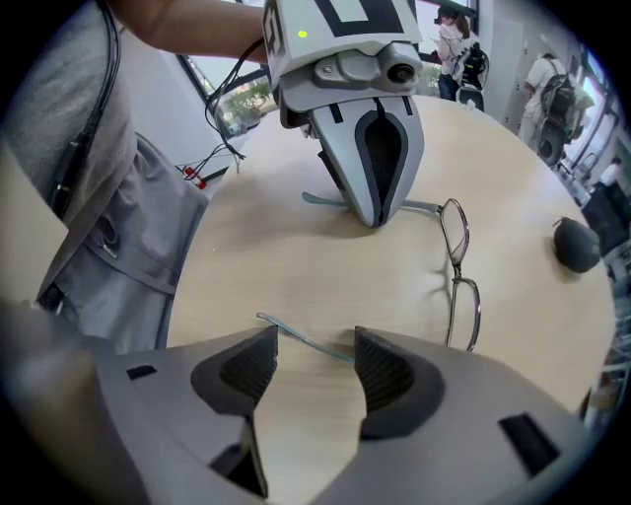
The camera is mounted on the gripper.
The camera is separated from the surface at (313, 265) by 14.6 centimetres.
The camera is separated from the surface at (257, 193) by 22.2 centimetres.
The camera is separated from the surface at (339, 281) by 13.2 centimetres.
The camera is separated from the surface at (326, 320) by 12.1 centimetres.
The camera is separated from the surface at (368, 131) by 8.2 centimetres.
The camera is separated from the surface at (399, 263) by 12.4 centimetres.
